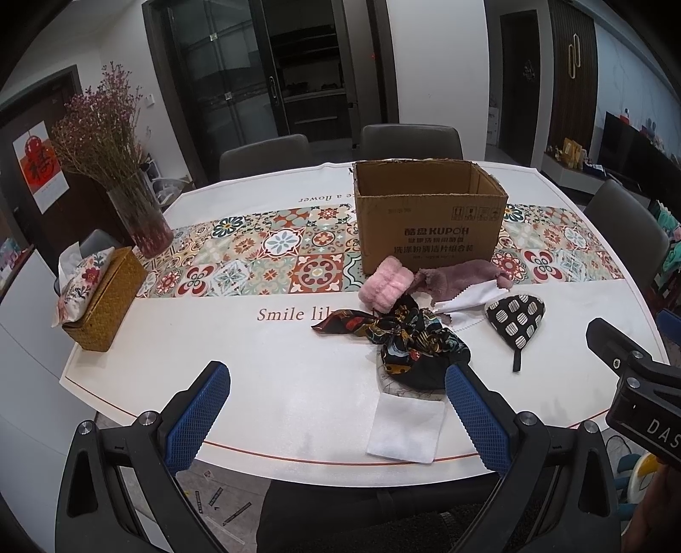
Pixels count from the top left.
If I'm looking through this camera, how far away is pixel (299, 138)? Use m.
approximately 0.829 meters

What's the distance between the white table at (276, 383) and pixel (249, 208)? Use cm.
approximately 54.2 centimeters

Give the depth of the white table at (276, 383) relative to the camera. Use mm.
approximately 343 millimeters

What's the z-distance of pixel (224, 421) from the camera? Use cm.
approximately 30.8 centimeters

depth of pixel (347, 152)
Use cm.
approximately 283.2 centimeters

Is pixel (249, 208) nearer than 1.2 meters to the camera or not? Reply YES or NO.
YES

